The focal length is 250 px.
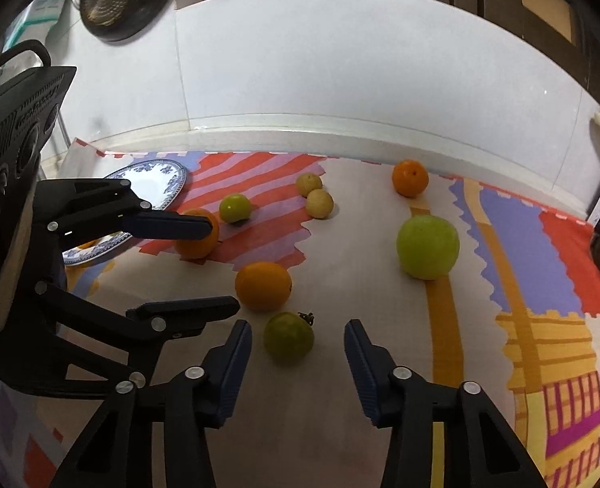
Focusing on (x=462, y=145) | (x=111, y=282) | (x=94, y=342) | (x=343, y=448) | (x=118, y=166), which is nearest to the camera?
(x=343, y=448)

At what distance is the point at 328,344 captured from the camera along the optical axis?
141mm

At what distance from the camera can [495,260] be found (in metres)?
0.190

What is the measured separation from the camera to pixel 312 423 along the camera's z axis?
10.6 centimetres

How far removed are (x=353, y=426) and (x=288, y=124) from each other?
32.4cm

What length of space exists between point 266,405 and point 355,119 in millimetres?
310

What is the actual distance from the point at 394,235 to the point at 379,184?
0.085 meters

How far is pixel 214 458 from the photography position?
88 millimetres

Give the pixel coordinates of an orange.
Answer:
[197, 242]

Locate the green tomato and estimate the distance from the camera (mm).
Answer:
(289, 335), 124 mm

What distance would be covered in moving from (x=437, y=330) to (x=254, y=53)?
346 mm

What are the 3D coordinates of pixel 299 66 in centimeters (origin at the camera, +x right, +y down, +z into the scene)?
(0.0, -21.5, 24.5)

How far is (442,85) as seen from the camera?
0.216 meters

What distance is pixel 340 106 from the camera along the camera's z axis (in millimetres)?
273

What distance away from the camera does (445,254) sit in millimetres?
150

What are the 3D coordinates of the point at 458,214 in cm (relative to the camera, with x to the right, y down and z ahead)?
(18.1, -3.7, 24.0)

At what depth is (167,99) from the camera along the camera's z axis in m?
0.295

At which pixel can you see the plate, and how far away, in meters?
(157, 180), 0.289 meters

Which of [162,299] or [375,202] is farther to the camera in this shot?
[375,202]

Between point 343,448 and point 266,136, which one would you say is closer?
point 343,448
